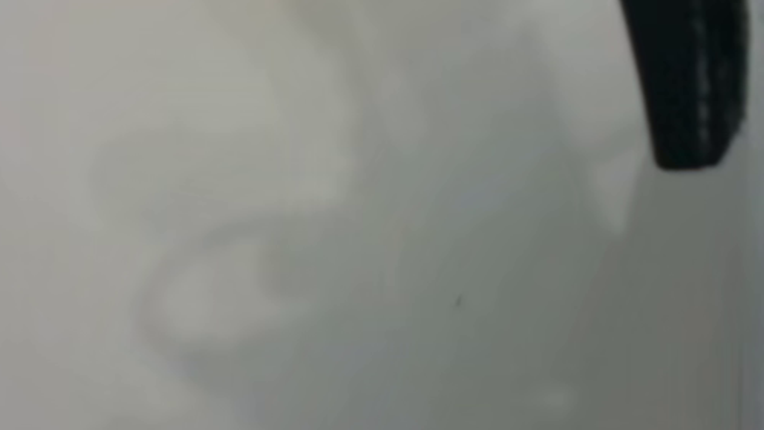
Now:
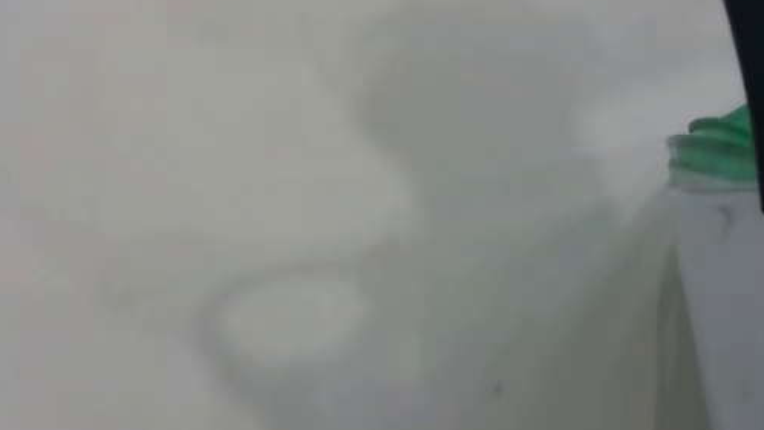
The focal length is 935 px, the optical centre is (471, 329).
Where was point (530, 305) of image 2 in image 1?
[487, 206]
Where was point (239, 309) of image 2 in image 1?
[187, 242]
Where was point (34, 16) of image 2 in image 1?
out of view
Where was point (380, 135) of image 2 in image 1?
[314, 37]
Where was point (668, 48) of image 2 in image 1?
out of view
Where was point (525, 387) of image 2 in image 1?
[489, 293]
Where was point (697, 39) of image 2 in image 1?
out of view
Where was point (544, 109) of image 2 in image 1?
out of view
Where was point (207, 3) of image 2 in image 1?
out of view
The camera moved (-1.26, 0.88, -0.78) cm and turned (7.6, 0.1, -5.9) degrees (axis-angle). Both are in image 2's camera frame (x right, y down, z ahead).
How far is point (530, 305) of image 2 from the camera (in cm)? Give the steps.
In image 1: (487, 206)
Lens distortion: small
Without the rotation = (487, 206) rotated by (-7.6, -0.1, 5.9) degrees = (491, 333)
Shift in x = 491 - 530 = -39 px
Pixels from centre = 491 - 471 = 20 px
Depth = (focal length · move right - pixels from centre · move ahead) / shift = (935 · (-1.26) - 20 · (-0.78)) / (-39) = (-1178.1 - (-15.6)) / (-39) = -1162.5 / (-39) = 29.8 cm
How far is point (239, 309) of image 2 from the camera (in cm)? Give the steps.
In image 1: (187, 242)
Lens distortion: small
Without the rotation = (187, 242) rotated by (-7.6, -0.1, 5.9) degrees = (191, 337)
Shift in x = 191 - 239 = -48 px
Pixels from centre = 191 - 471 = -280 px
Depth = (focal length · move right - pixels from centre · move ahead) / shift = (935 · (-1.26) - (-280) · (-0.78)) / (-48) = (-1178.1 - 218.4) / (-48) = -1396.5 / (-48) = 29.1 cm
